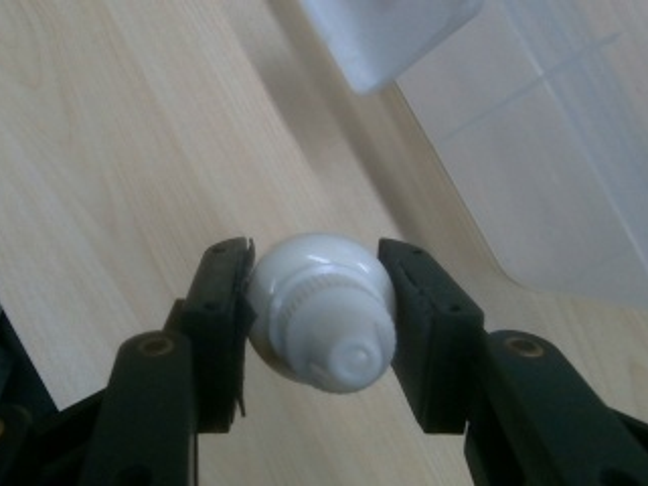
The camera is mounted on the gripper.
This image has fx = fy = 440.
Input: Find the depth of the small white bottle seen at 320,288.
(A) 0.04m
(B) 0.08m
(C) 0.02m
Output: B
Input: Before the grasp: does the small white bottle seen at 320,288 fit within a 0.04m grip aperture?
(A) No
(B) Yes
Output: B
